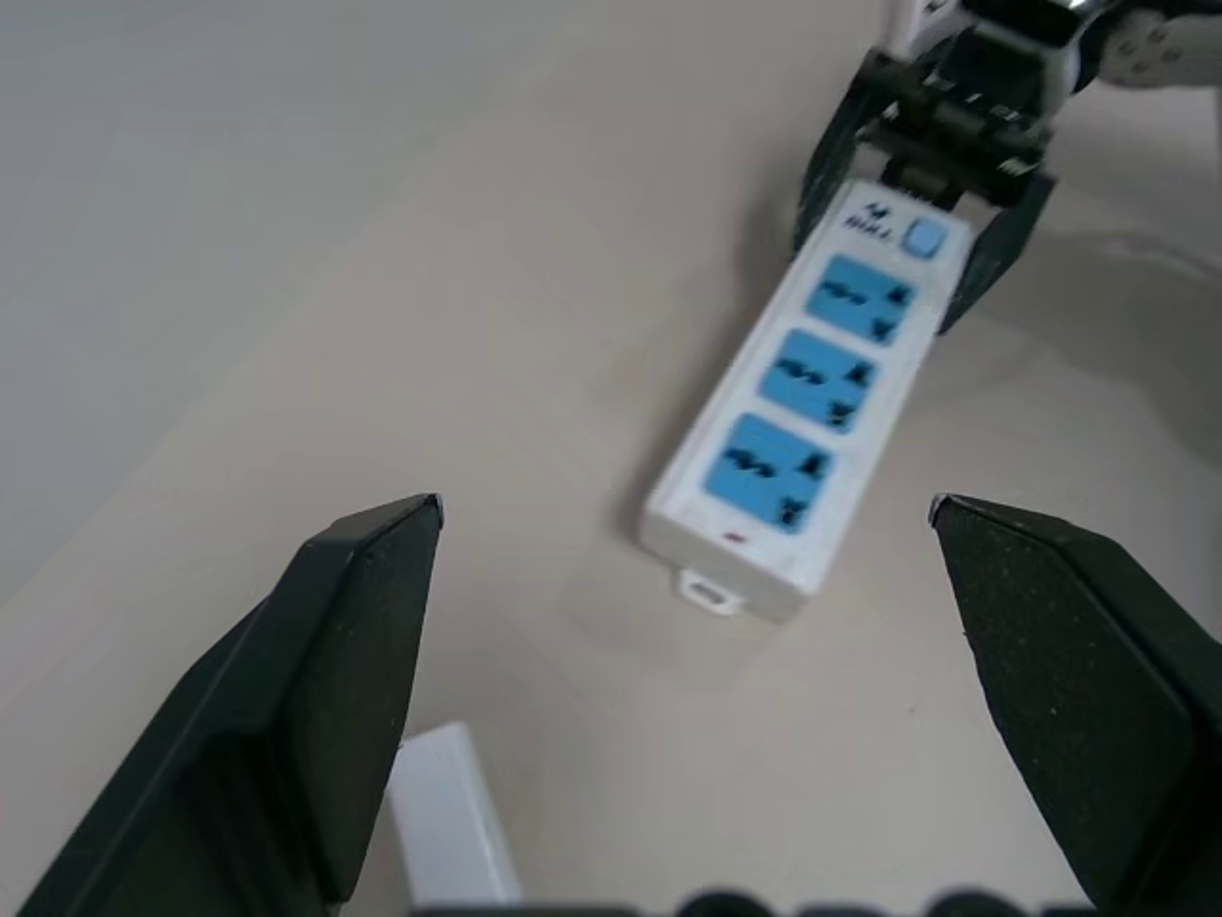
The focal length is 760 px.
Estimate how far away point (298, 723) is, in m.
0.061
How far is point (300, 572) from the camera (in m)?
0.073
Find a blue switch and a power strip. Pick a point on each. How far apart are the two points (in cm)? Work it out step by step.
Blue switch: at (927, 234), depth ≈ 28.5 cm
Power strip: at (749, 511), depth ≈ 23.1 cm
Gap across the image ≈ 12.8 cm
Depth gap = 28.5 − 23.1 = 5.4 cm
Distance = √(gap across the image² + depth gap²) = √(12.8² + 5.4²) = 13.9 cm
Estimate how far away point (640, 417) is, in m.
0.291
